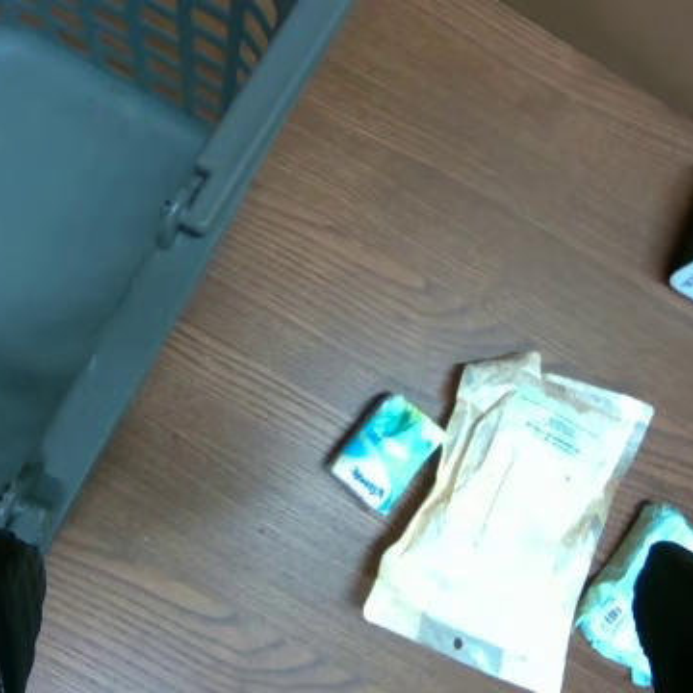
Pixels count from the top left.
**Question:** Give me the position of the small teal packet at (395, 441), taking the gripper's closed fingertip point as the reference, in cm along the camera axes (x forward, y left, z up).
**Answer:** [34.5, -4.6, -3.2]

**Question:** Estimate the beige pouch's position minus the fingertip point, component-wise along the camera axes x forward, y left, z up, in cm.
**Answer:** [34.1, -10.9, -11.9]

